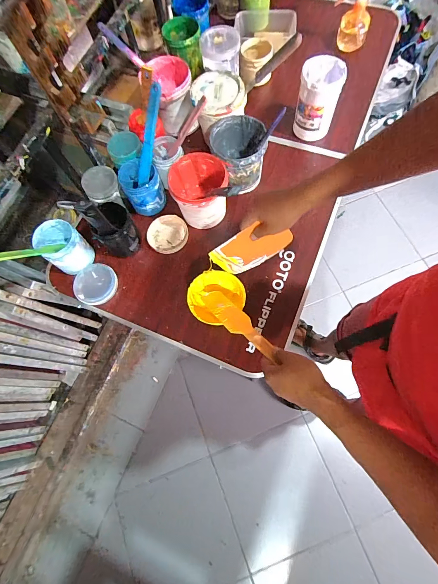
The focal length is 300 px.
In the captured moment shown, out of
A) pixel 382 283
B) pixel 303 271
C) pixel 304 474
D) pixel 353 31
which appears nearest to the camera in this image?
pixel 303 271

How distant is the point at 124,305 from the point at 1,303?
1.225 feet

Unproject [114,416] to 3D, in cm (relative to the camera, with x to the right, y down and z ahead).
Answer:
(-43.6, 51.7, 123.7)

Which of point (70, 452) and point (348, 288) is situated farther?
point (348, 288)

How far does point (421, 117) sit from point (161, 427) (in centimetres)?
125.3

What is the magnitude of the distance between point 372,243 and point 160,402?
46.38 inches

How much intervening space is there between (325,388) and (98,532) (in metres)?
1.193

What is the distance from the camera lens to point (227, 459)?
1170mm

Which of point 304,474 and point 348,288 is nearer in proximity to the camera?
point 304,474

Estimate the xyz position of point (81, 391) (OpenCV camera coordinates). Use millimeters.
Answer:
(-533, 387, 1152)

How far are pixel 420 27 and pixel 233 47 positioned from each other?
1.327 meters

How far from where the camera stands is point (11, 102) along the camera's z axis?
792 mm

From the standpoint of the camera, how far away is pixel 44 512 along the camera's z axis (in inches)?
42.30

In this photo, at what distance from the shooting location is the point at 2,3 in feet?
1.670

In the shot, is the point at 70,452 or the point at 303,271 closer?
the point at 303,271

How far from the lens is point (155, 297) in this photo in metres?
0.676

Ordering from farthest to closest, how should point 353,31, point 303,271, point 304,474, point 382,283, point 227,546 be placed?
point 382,283
point 304,474
point 227,546
point 353,31
point 303,271

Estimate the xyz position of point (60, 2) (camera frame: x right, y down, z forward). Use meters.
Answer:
(-0.426, -0.779, 0.798)

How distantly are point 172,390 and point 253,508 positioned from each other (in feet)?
1.741

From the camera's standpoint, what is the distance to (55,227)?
653 mm

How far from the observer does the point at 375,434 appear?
0.335 m

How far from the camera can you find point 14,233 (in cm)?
142.4

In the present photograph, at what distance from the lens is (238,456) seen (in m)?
1.171
